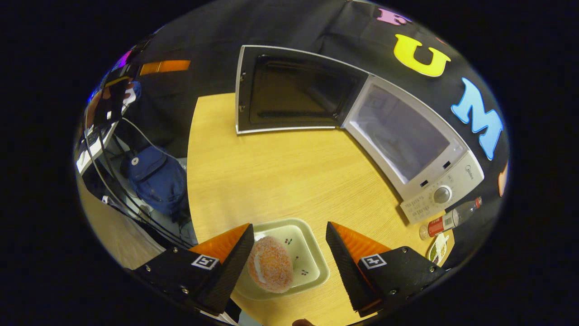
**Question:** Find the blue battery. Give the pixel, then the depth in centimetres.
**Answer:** There isn't a blue battery in this view.

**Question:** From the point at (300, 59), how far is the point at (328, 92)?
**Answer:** 13.8 centimeters.

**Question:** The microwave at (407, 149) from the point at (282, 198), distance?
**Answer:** 38.4 centimeters.

